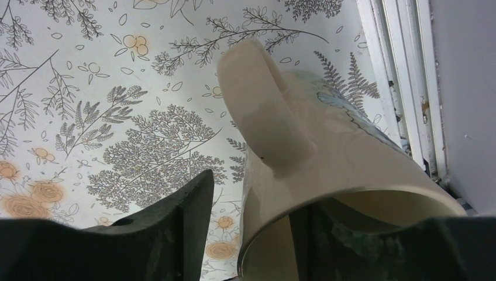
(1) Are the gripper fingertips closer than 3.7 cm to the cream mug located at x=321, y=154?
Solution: no
